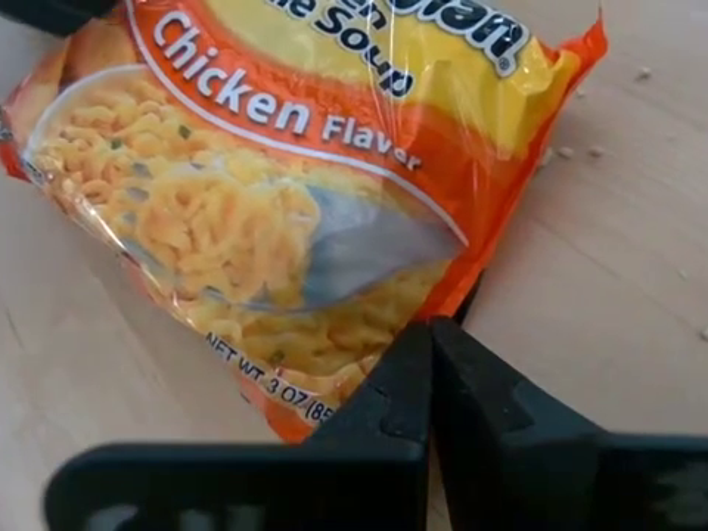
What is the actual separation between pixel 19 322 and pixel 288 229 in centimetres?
7.9

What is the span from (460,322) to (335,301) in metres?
0.025

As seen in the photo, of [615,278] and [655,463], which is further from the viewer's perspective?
[615,278]

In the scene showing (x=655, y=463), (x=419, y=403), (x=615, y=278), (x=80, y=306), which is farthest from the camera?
(x=80, y=306)

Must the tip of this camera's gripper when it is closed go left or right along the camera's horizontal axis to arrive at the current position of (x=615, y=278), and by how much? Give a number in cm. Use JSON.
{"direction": "right", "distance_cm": 3.3}

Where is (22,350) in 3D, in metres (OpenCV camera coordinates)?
(-0.078, 0.020, 0.117)

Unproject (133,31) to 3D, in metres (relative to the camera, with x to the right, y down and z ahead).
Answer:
(-0.048, -0.051, 0.106)

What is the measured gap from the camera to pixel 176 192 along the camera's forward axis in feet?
0.313

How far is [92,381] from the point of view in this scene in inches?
4.32

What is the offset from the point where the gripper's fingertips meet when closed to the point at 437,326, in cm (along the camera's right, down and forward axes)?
(0.0, -0.6, -1.1)

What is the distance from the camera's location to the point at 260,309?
0.294 feet

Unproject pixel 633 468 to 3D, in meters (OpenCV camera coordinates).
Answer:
(0.020, 0.015, 0.033)

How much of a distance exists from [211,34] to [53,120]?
3.8 centimetres

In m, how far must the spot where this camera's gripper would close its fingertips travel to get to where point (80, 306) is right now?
0.084

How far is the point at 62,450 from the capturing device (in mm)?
105

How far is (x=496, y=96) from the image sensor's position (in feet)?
0.308

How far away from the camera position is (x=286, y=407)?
0.291 ft

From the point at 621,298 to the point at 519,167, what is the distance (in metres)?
0.032

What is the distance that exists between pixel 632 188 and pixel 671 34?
4.5 cm

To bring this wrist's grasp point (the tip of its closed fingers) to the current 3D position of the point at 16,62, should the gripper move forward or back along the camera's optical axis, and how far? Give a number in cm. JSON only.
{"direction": "forward", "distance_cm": 5.4}

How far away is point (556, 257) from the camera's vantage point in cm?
9.5

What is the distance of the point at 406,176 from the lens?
9.2 cm

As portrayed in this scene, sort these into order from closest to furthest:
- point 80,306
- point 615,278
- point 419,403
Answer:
point 419,403
point 615,278
point 80,306

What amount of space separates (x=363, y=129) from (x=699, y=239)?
0.227 ft

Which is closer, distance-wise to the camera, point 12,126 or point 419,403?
point 419,403

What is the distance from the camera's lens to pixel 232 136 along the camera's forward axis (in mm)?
97

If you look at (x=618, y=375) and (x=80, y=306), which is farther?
(x=80, y=306)
